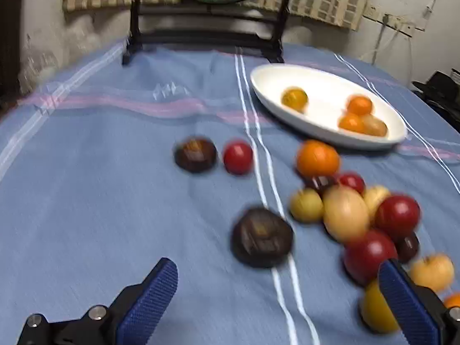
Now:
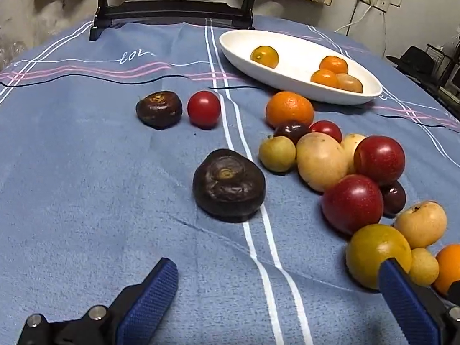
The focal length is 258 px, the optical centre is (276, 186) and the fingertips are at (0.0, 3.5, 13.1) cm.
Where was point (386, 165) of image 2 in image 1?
[403, 223]
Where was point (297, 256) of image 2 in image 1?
[319, 304]
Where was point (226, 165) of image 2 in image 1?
[260, 223]
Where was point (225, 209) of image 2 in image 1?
[258, 261]
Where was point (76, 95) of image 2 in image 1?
[112, 130]
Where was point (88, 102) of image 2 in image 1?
[124, 139]
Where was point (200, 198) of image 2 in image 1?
[236, 249]
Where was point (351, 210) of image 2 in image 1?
[368, 263]
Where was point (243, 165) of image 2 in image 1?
[275, 223]
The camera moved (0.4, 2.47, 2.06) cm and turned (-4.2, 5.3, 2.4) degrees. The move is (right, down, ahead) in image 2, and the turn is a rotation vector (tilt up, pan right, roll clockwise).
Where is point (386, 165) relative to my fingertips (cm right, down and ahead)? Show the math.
Same point in image 1: (403, 223)
Lens distortion: too large to triangulate
Depth by eye ≈ 16.5 cm
Right of the camera ≈ 7.5 cm
Down from the camera ≈ -1.4 cm
Offset = (right, down, depth) - fingertips = (7.5, -1.4, 16.5) - (0.0, 3.5, 13.1) = (7.5, -4.9, 3.4) cm
Between the fingers? no
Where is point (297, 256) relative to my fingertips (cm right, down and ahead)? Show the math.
Same point in image 1: (319, 304)
Lens distortion: too large to triangulate
Depth by eye ≈ 14.9 cm
Right of the camera ≈ 1.2 cm
Down from the camera ≈ 4.2 cm
Offset = (right, down, depth) - fingertips = (1.2, 4.2, 14.9) - (0.0, 3.5, 13.1) = (1.2, 0.7, 1.8) cm
Between the fingers? no
